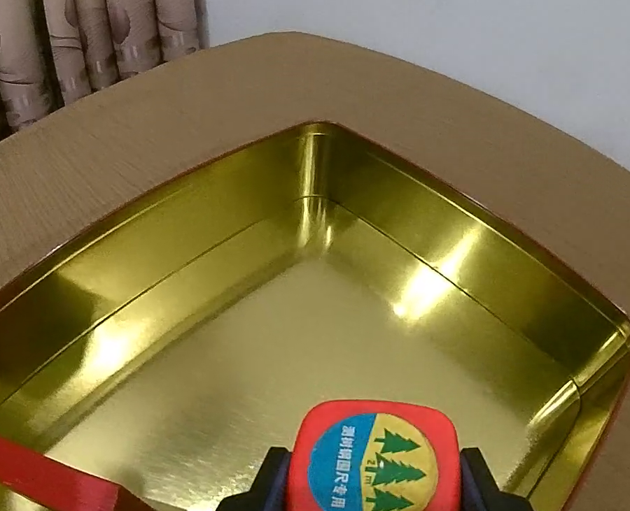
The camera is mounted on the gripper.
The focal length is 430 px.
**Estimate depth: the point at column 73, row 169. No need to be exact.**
It's 27 cm away.

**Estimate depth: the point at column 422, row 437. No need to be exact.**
It's 10 cm away.

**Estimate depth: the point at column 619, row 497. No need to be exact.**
It's 12 cm away.

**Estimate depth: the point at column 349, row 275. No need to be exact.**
It's 21 cm away.

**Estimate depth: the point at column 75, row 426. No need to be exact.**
It's 15 cm away.

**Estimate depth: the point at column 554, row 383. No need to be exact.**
It's 16 cm away.

